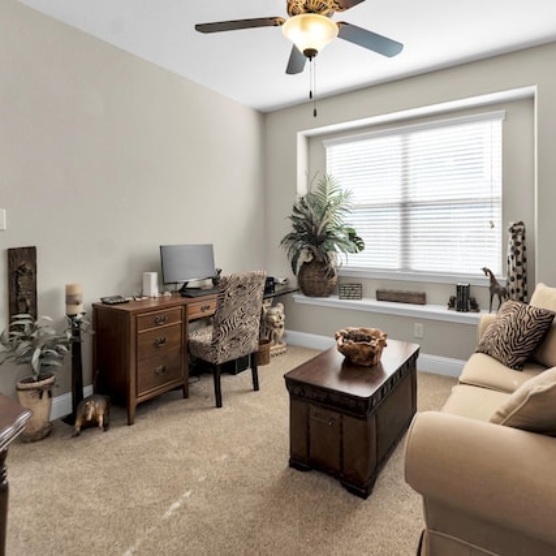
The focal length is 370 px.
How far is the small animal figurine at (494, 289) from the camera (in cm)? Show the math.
Edge pixels: (483, 267), (491, 312)
True size ≈ 39.3 cm
Size in pixels = √((491 − 483)² + (312 − 267)²) = 46 px
Distance from the camera = focal length × true size ÷ size in pixels = 370 × 39.3 ÷ 46 = 316.1 cm
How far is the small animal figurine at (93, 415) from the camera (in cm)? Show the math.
Edge pixels: (107, 396), (74, 436)
True size ≈ 32.7 cm
Size in pixels = √((107 − 74)² + (436 − 396)²) = 52 px
Distance from the camera = focal length × true size ÷ size in pixels = 370 × 32.7 ÷ 52 = 232.7 cm
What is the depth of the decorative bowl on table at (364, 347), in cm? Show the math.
Edge pixels: (336, 345), (386, 345)
True size ≈ 28.6 cm
Size in pixels = 386 − 336 = 50 px
Distance from the camera = focal length × true size ÷ size in pixels = 370 × 28.6 ÷ 50 = 211.6 cm
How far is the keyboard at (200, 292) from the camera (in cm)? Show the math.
Edge pixels: (178, 291), (217, 292)
True size ≈ 33.4 cm
Size in pixels = √((217 − 178)² + (292 − 291)²) = 39 px
Distance from the camera = focal length × true size ÷ size in pixels = 370 × 33.4 ÷ 39 = 316.9 cm
